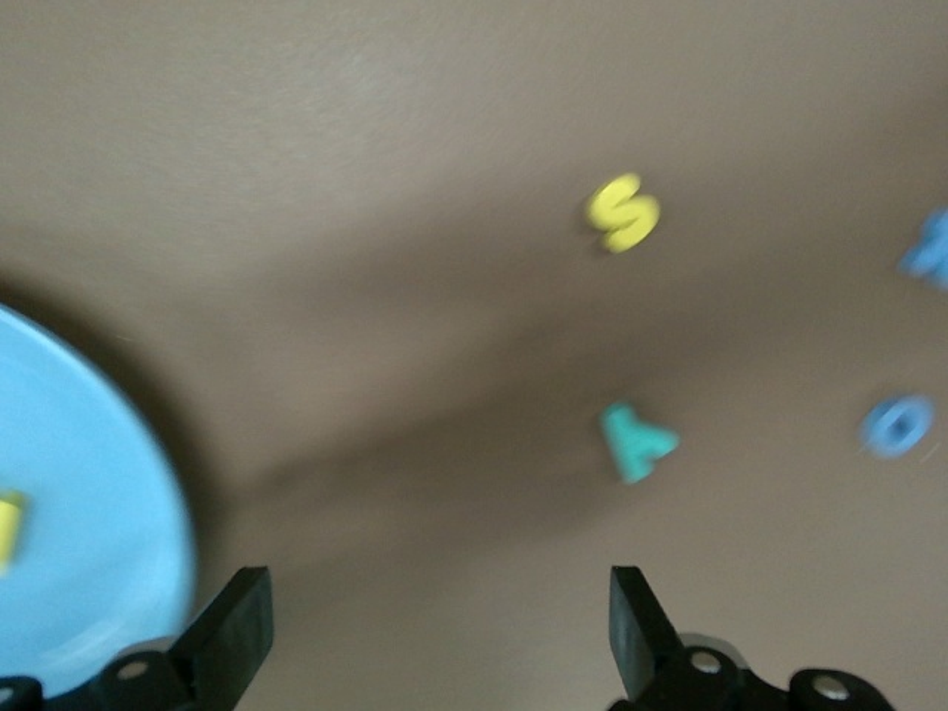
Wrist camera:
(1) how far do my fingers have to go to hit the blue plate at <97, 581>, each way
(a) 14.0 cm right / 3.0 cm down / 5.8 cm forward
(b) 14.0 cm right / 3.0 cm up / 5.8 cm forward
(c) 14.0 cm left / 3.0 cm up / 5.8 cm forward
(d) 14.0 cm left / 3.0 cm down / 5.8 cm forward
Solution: (d) 14.0 cm left / 3.0 cm down / 5.8 cm forward
